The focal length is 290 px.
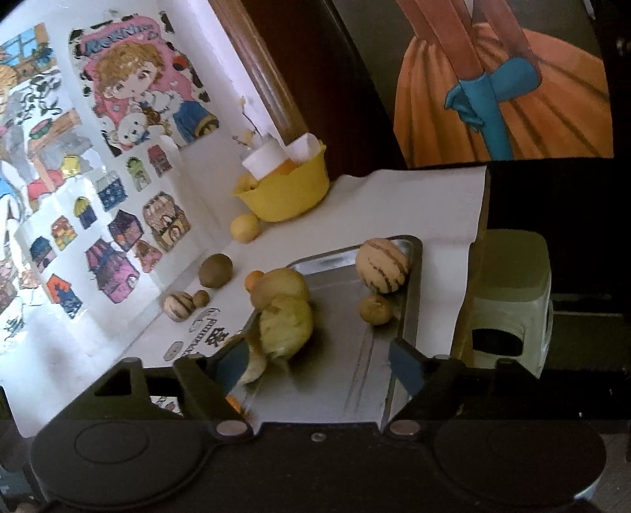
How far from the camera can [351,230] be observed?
0.45 m

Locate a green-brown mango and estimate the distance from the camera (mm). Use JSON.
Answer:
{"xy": [285, 326], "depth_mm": 269}

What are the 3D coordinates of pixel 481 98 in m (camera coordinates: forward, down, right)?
(0.525, -0.405, 0.382)

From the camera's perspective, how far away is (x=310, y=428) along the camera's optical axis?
0.186ft

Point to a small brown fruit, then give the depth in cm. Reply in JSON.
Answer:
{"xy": [375, 309], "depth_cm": 25.8}

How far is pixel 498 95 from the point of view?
49.4cm

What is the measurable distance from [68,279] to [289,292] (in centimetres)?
39.1

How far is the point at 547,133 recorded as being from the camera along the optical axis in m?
0.48

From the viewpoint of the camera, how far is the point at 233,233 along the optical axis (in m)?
0.58

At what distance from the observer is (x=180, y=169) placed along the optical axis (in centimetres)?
52.4

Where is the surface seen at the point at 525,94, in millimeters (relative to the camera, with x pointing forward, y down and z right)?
(452, -403, 470)

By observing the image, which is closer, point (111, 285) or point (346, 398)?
point (346, 398)

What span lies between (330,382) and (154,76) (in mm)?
647

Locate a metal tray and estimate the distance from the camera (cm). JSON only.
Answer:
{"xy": [355, 378], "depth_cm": 23.7}

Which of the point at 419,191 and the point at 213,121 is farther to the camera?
the point at 213,121

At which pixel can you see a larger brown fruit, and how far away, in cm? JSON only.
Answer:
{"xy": [280, 289], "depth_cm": 32.0}

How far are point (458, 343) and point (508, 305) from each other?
1.434 ft

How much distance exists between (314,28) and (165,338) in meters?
0.81

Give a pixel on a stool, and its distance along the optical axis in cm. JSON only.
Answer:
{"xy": [509, 292], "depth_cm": 53.8}

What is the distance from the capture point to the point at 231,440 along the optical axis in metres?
0.05

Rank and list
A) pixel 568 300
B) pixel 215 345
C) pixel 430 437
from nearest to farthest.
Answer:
pixel 430 437, pixel 215 345, pixel 568 300

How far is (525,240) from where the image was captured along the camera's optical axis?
604 millimetres
